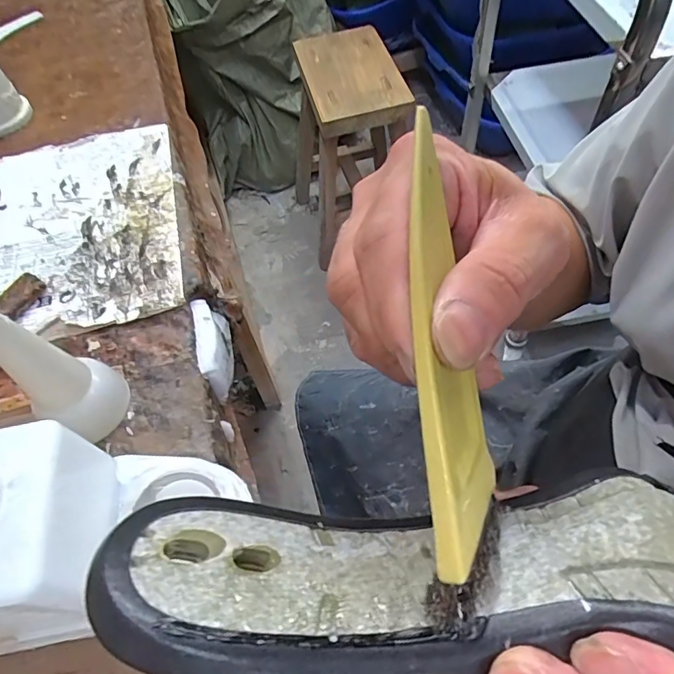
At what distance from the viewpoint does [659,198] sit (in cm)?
27.5

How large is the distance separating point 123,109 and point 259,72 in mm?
787

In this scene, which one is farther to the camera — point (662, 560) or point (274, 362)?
point (274, 362)

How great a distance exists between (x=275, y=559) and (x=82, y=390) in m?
0.311

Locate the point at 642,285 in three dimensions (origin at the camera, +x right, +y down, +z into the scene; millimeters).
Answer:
(174, -29, 289)

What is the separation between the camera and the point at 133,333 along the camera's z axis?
46.8 cm

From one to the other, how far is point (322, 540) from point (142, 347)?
359 mm

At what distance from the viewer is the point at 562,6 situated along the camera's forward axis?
3.275ft

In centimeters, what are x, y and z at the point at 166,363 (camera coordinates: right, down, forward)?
(-15.1, 2.3, 44.9)

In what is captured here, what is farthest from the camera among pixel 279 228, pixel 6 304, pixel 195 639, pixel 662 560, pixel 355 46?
pixel 279 228

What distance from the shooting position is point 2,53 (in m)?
0.769

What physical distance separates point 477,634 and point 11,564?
24.1 centimetres

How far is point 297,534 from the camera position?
0.148m

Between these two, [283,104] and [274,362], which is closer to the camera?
[274,362]

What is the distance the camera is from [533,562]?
13.9 cm

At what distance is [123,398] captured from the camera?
427 mm

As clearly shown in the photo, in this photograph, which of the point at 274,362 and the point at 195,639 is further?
the point at 274,362

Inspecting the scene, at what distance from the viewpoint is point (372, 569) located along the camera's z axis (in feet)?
0.457

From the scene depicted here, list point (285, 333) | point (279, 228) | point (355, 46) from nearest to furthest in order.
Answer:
1. point (355, 46)
2. point (285, 333)
3. point (279, 228)

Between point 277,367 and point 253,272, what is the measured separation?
1.101 feet

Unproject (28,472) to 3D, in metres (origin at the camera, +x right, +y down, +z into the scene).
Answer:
(-0.170, 0.074, 0.280)

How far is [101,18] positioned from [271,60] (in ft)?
1.861

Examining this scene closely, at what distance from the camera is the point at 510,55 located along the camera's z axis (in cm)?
99.3
